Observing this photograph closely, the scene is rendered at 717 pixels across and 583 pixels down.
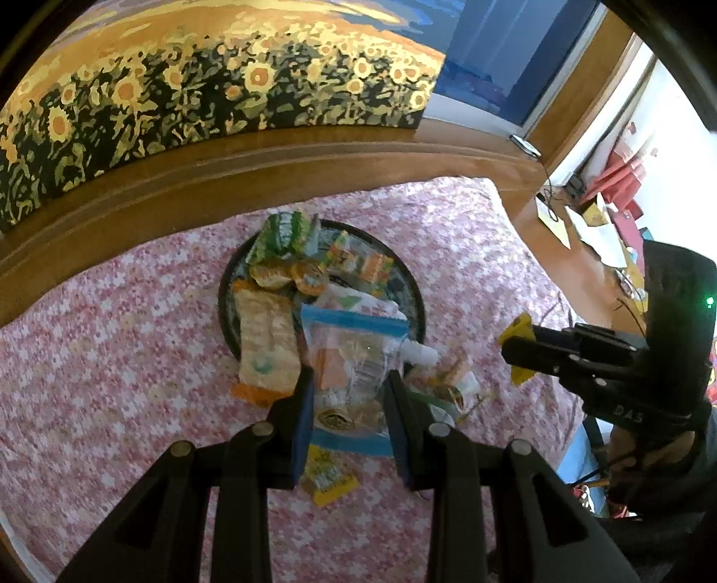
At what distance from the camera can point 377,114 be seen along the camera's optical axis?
0.835ft

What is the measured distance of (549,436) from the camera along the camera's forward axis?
0.212 m

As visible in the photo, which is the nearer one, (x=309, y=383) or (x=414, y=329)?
(x=309, y=383)

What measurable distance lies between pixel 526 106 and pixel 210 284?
75.9 cm

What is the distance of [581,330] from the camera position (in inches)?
6.02

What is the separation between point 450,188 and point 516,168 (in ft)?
0.917

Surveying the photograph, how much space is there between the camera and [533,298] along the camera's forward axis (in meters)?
0.318

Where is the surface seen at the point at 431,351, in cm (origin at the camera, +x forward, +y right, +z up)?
(20.5, 6.6, -3.6)

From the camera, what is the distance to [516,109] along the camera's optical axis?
42.5 centimetres

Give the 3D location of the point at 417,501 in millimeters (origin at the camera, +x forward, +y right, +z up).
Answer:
(169, 56, -152)

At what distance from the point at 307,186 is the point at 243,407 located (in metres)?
0.203

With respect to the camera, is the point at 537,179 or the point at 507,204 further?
the point at 537,179

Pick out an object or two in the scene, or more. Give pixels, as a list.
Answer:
- clear zip bag (353, 350)

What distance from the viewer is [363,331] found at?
0.121 meters

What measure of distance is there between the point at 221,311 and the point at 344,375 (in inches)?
4.71

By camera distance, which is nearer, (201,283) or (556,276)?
(201,283)

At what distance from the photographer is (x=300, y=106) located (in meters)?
0.206

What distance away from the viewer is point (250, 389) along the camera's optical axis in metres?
0.147
